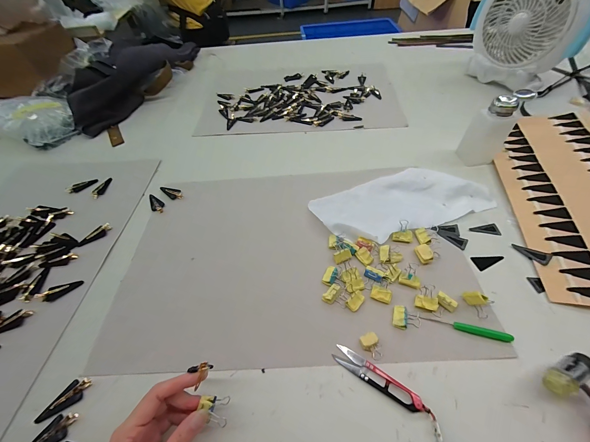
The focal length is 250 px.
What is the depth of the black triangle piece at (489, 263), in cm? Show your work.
Edges: (470, 259), (504, 258)
Real size: about 5.3 cm
Size in pixels = sqrt((504 - 470)^2 + (259 - 258)^2) = 34 px
Distance from the camera = focal length * real size / size in pixels = 250 * 5.3 / 34 = 39.0 cm
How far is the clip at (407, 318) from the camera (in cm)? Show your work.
Edges: (391, 320), (420, 320)
Real size: about 3.8 cm
Size in pixels = 420 - 391 = 29 px
Distance from the camera = focal length * real size / size in pixels = 250 * 3.8 / 29 = 32.8 cm
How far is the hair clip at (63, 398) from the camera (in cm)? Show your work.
Edges: (40, 423), (85, 378)
Real size: about 7.9 cm
Size in pixels = sqrt((85 - 40)^2 + (423 - 378)^2) = 64 px
Distance from the camera = focal length * real size / size in pixels = 250 * 7.9 / 64 = 30.9 cm
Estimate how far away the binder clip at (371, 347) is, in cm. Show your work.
Edges: (363, 334), (375, 359)
Real size: about 3.5 cm
Size in pixels = sqrt((375 - 363)^2 + (359 - 334)^2) = 28 px
Distance from the camera = focal length * real size / size in pixels = 250 * 3.5 / 28 = 31.2 cm
